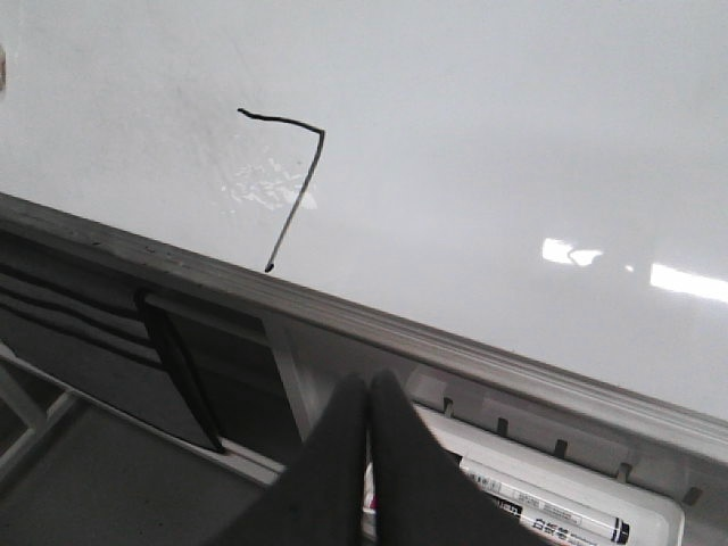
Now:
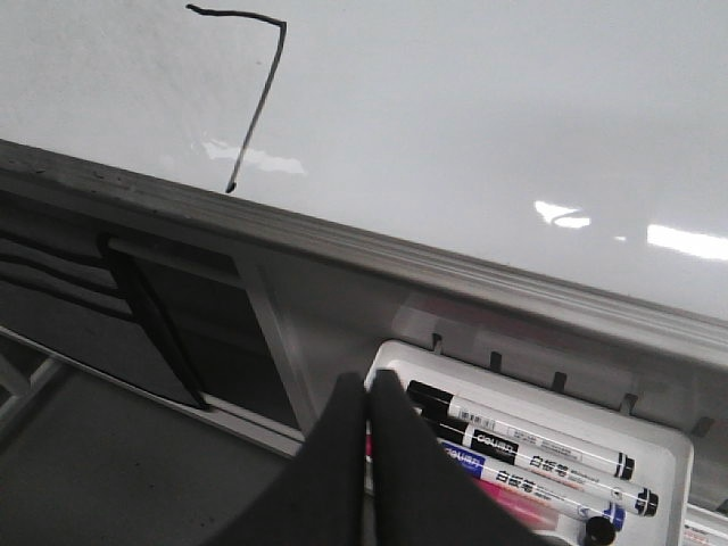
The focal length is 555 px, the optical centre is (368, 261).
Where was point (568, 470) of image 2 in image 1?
[568, 533]
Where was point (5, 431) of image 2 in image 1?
[19, 463]
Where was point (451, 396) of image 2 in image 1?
[460, 457]
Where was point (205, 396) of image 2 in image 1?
[222, 440]
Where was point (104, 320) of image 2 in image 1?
[132, 365]
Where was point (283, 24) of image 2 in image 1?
[322, 132]
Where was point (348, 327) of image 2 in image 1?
hidden
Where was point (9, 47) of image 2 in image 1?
[74, 131]
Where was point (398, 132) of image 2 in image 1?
[419, 230]
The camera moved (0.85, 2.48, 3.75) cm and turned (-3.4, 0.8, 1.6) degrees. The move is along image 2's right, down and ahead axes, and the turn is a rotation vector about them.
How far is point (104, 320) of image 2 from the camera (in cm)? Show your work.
Same point in image 1: (132, 365)
Lens distortion: small
Without the rotation = (132, 365) rotated by (3.4, -0.8, -1.6) degrees = (128, 338)
Shift in x = 128 − 104 = 24 px
Pixels from centre = 128 − 368 = -240 px
Depth = (focal length × move right − pixels from centre × move ahead) ÷ shift = (555 × 0.85 − (-240) × 3.75) ÷ 24 = (471.75 − (-900)) ÷ 24 = 1371.75 ÷ 24 = 57.2 cm
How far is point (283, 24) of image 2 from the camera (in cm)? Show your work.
Same point in image 1: (322, 132)
Lens distortion: small
Without the rotation = (322, 132) rotated by (3.4, -0.8, -1.6) degrees = (309, 98)
Shift in y = 98 − 24 = 74 px
Pixels from centre = 98 − 261 = -163 px
Depth = (focal length × move down − pixels from centre × move ahead) ÷ shift = (555 × 2.48 − (-163) × 3.75) ÷ 74 = (1376.4 − (-611.25)) ÷ 74 = 1987.65 ÷ 74 = 26.9 cm
